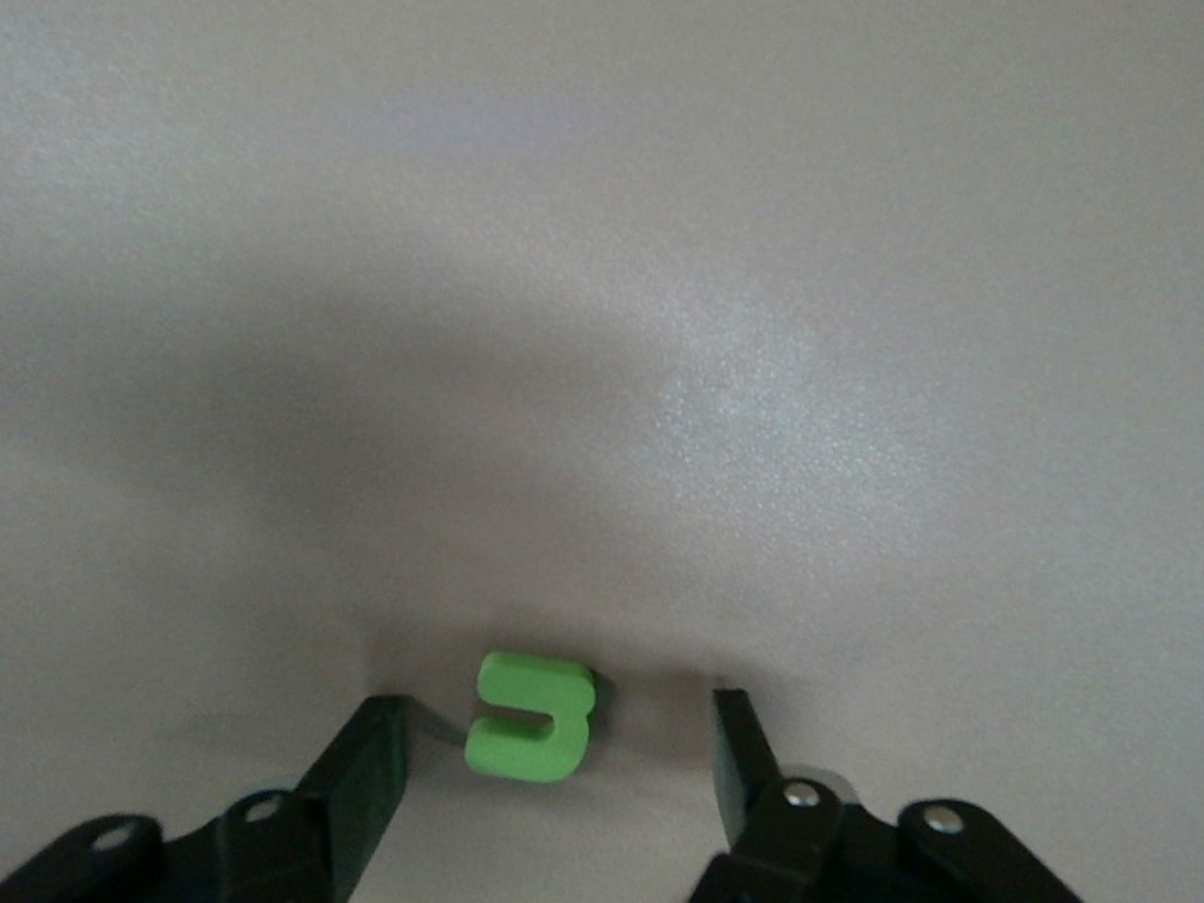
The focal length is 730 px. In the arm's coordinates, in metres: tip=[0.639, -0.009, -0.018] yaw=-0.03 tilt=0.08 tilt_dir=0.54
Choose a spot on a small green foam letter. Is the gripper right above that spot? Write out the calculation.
Small green foam letter: at (554, 687)
Going straight down, the gripper lands at: (557, 719)
Offset right in the picture: about 0.000 m
Offset up in the picture: about 0.014 m
Picture right, in the arm's axes = (cos(yaw), sin(yaw)) = (cos(-0.03), sin(-0.03)) = (1.000, -0.030)
Picture up, in the arm's axes = (-sin(yaw), cos(yaw)) = (0.030, 1.000)
Move = offset right * picture right + offset up * picture up = 0.000 * (1.000, -0.030) + 0.014 * (0.030, 1.000) = (0.000, 0.014) m
Target = tip + move = (0.639, -0.009) + (0.000, 0.014) = (0.639, 0.005) m
Distance to move = sqrt(0.000^2 + 0.014^2) = 0.014 m
Lined up (within 0.02 m)? 0.014 < 0.02, so yes
